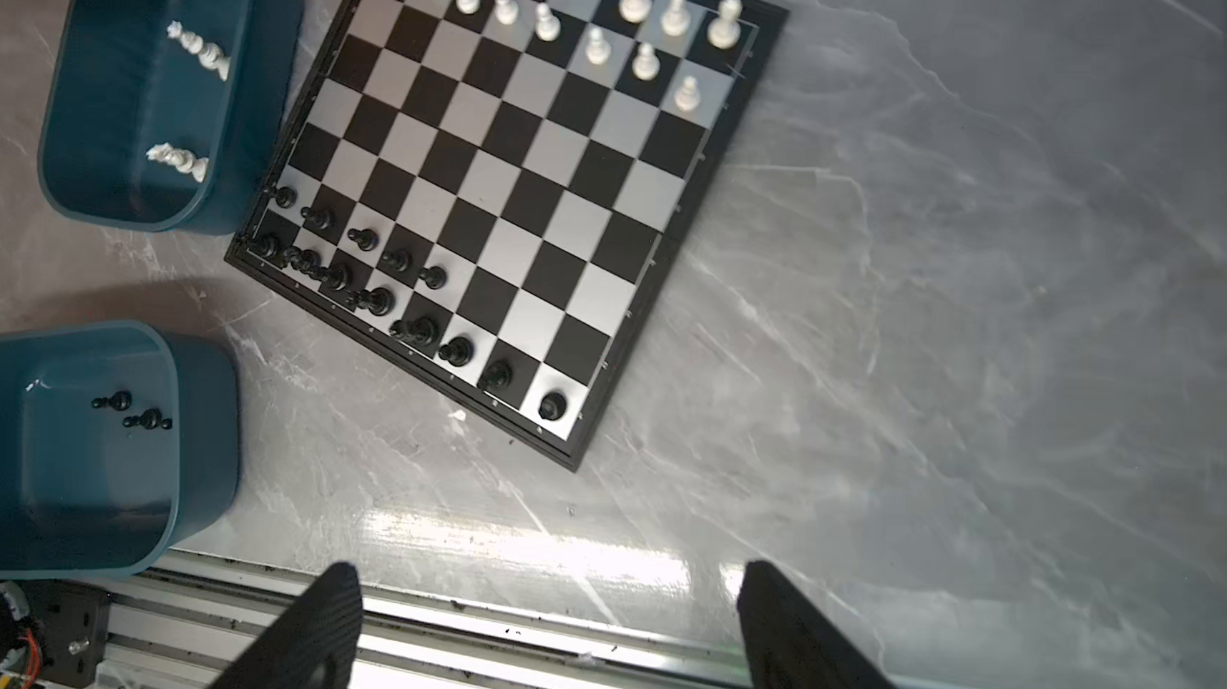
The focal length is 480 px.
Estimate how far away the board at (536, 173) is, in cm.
36.8
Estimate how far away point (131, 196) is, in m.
0.42
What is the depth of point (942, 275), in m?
0.30
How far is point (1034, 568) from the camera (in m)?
0.28
